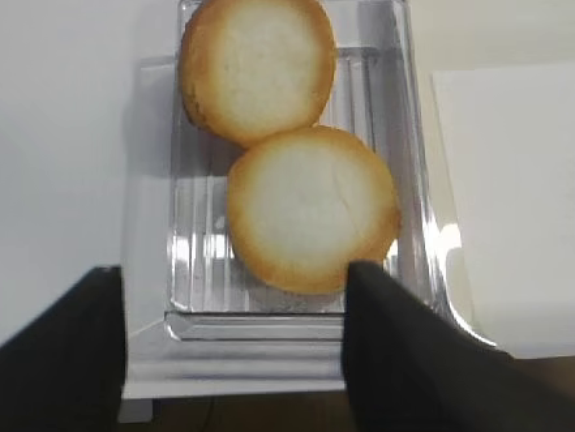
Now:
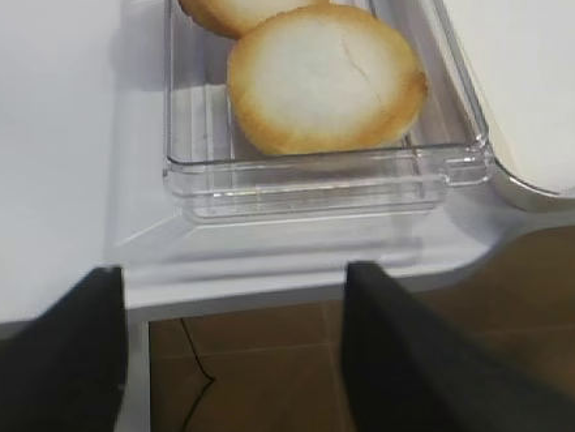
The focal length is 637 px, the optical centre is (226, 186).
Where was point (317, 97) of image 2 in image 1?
[303, 228]
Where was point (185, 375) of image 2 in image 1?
hidden
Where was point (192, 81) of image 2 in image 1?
[196, 169]
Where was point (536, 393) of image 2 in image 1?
on the gripper
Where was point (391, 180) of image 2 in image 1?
hidden
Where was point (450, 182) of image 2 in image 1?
hidden
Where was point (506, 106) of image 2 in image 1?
[475, 224]
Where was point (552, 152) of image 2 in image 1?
[506, 277]
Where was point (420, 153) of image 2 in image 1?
hidden
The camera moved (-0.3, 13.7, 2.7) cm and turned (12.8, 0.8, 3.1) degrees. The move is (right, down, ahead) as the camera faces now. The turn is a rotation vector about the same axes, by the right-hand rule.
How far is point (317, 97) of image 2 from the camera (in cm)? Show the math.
In image 1: (303, 228)
Lens distortion: small
With the camera's turn undone = (303, 228) rotated by (-12.8, -0.8, -3.1) degrees = (303, 371)
Parallax in y = 371 − 97 = 274 px
Pixels from centre = 371 − 186 = 185 px
Depth = (focal length × move down − pixels from centre × move ahead) ÷ parallax = (637 × 13.7 − 185 × 2.7) ÷ 274 = (8726.9 − 499.5) ÷ 274 = 8227.4 ÷ 274 = 30.0 cm
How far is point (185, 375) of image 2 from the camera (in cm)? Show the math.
In image 1: hidden, so can't triangulate
Depth ≈ 115.8 cm
